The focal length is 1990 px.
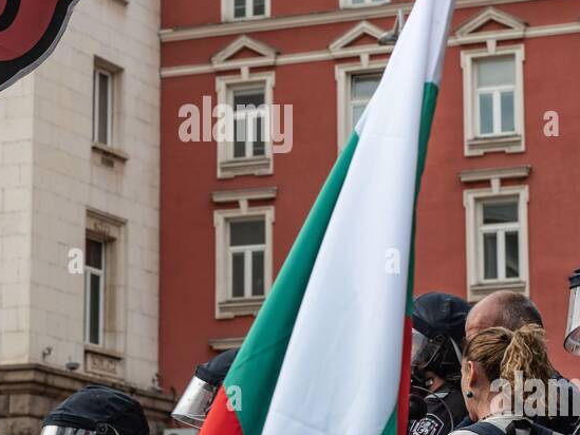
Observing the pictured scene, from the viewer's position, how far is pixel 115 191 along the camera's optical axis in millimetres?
32433

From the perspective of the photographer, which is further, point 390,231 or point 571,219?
point 571,219

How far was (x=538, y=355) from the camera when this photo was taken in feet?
21.8

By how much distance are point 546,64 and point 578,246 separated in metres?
3.00

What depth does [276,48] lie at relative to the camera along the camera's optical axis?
33.2 meters

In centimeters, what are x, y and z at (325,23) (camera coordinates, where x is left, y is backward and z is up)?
(-59, -3284, 320)

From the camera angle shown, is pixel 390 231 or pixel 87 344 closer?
pixel 390 231

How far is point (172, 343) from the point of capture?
1301 inches

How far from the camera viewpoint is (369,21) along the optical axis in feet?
107

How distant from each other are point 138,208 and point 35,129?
343 cm

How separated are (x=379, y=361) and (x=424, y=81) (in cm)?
68

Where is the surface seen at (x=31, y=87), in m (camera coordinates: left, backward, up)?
(3.95, -30.27, 1.99)

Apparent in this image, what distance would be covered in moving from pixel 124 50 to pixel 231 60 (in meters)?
1.88

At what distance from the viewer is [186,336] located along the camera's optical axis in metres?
33.0

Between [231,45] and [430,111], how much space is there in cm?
2928

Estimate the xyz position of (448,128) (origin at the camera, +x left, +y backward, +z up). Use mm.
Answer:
(-2532, -31901, 1428)

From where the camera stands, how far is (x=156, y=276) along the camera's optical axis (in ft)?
109

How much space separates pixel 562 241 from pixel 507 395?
80.6ft

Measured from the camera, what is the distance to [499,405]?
6.58 meters

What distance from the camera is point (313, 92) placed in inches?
1291

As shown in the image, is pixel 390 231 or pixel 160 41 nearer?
pixel 390 231
